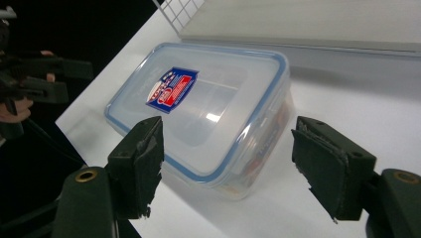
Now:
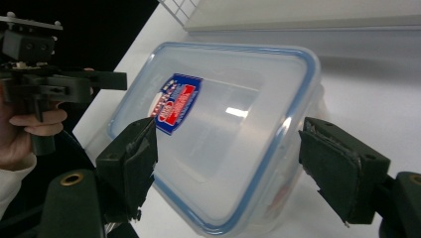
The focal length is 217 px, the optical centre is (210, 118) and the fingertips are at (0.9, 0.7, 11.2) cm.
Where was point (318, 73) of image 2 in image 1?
[287, 71]
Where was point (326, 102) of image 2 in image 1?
[293, 99]
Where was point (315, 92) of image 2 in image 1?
[283, 84]
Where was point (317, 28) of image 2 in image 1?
[292, 44]
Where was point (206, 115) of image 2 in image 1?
[198, 99]
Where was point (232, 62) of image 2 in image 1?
[222, 61]
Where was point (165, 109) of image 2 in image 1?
[164, 94]
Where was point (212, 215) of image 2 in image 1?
[200, 169]
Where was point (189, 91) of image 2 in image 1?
[186, 80]
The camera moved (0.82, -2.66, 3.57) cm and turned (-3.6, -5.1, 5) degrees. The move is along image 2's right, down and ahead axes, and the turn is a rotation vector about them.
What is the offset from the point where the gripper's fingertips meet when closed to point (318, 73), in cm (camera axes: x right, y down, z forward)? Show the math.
In image 1: (287, 71)
Lens distortion: small
Without the rotation = (287, 71) rotated by (3.6, 5.1, -5) degrees = (306, 47)
Disparity in y = 47 − 73 = -26 px
Pixels from centre = 47 − 118 = -71 px
Depth = (focal length × move down − pixels from centre × move ahead) ÷ disparity = (217 × (-2.66) − (-71) × 3.57) ÷ (-26) = (-577.22 − (-253.47)) ÷ (-26) = -323.75 ÷ (-26) = 12.5 cm
Right of the camera = (x − centre x) × depth ÷ focal length = (318 − 210) × 12.5 ÷ 217 = 6.2 cm
Down from the camera = (y − centre y) × depth ÷ focal length = (73 − 118) × 12.5 ÷ 217 = -2.6 cm
From the fingertips = (right, down, depth) − fingertips = (6.2, -2.6, 12.5) − (0.9, 0.7, 11.2) = (5.3, -3.3, 1.3) cm
Would closing now pinch that exact spot? no
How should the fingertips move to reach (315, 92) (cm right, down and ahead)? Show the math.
In image 1: (283, 84)
Lens distortion: small
Without the rotation = (283, 84) rotated by (3.6, 5.1, -5) degrees = (302, 61)
Disparity in y = 61 − 92 = -31 px
Pixels from centre = 61 − 118 = -57 px
Depth = (focal length × move down − pixels from centre × move ahead) ÷ disparity = (217 × (-2.66) − (-57) × 3.57) ÷ (-31) = (-577.22 − (-203.49)) ÷ (-31) = -373.73 ÷ (-31) = 12.1 cm
Right of the camera = (x − centre x) × depth ÷ focal length = (315 − 210) × 12.1 ÷ 217 = 5.9 cm
Down from the camera = (y − centre y) × depth ÷ focal length = (92 − 118) × 12.1 ÷ 217 = -1.4 cm
From the fingertips = (right, down, depth) − fingertips = (5.9, -1.4, 12.1) − (0.9, 0.7, 11.2) = (5.0, -2.1, 0.9) cm
Would closing now pinch that exact spot? no
